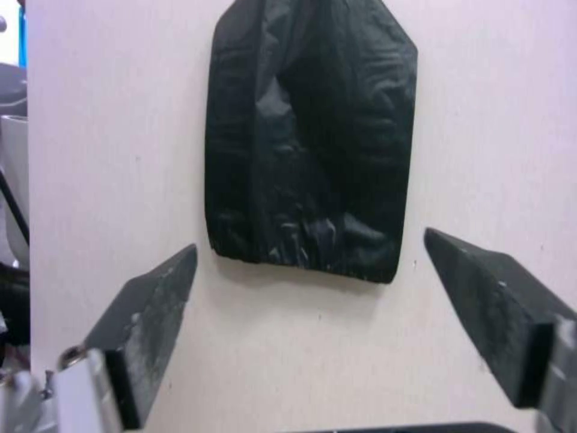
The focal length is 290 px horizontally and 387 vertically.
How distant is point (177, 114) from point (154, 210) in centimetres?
14.2

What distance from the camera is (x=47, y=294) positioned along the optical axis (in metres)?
0.656

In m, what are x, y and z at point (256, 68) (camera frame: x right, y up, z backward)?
(-0.046, 0.165, -0.428)

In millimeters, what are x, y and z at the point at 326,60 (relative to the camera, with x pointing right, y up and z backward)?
(53, 166, -405)

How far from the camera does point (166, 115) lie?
0.521 m

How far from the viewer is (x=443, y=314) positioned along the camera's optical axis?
442mm

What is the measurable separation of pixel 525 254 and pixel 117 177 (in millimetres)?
687

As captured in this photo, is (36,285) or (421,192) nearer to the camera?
(421,192)

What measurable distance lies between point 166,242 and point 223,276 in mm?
122

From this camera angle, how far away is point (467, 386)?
1.464 ft

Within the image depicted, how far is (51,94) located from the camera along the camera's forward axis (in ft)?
1.935

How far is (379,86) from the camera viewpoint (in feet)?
1.295

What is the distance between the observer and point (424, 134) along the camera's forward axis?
1.366ft

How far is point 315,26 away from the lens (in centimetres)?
40.4

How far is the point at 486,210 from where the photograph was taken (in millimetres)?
408

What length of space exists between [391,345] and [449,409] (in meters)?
0.115

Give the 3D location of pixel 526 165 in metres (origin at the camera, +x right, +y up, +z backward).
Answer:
(0.321, 0.055, -0.389)

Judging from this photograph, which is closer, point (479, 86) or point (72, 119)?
point (479, 86)

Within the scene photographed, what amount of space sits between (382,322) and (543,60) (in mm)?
342

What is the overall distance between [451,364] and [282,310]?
0.275m
